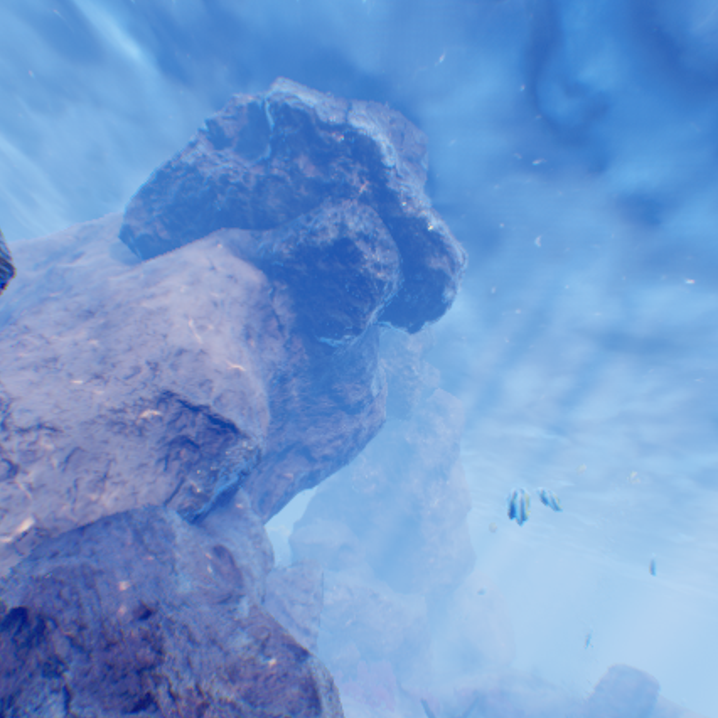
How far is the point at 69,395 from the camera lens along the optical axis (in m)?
7.04

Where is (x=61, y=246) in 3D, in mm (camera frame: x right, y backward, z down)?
(-7283, -13655, -2714)

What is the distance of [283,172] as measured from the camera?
10323 millimetres

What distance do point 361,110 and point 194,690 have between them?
9865mm

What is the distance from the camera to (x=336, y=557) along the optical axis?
2357 cm

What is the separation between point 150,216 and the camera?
38.9ft

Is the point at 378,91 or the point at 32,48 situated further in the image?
the point at 32,48

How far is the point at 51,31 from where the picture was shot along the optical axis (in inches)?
537

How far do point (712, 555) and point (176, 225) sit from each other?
131 feet

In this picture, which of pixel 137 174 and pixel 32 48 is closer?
pixel 32 48

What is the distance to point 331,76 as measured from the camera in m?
11.7

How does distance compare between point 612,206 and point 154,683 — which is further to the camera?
point 612,206

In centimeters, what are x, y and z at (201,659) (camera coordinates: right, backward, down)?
(-131, -440, 251)

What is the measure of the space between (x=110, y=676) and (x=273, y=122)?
9425 mm

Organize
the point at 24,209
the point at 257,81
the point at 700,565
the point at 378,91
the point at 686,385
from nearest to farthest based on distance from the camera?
1. the point at 378,91
2. the point at 257,81
3. the point at 686,385
4. the point at 24,209
5. the point at 700,565

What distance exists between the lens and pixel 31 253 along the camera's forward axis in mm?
13373

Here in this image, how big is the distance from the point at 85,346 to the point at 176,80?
8.80 m

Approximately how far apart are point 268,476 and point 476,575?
2771cm

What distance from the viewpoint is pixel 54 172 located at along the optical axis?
20.0 m

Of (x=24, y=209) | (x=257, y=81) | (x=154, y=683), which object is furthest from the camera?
(x=24, y=209)

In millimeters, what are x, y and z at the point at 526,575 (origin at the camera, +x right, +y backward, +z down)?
(18256, -56814, 23585)

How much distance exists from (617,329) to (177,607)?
1496cm

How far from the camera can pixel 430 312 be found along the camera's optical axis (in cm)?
1158
